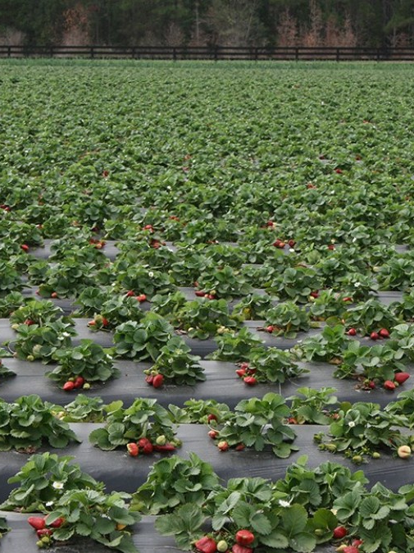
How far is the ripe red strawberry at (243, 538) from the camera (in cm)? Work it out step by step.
Endpoints: (235, 537), (254, 537)
Physical span ~ 8.3 cm
Apparent span = 254 - 235 = 19 px
Focal length ~ 860 px
Depth = focal length * physical span / apparent span = 860 * 8.3 / 19 = 375.7 cm
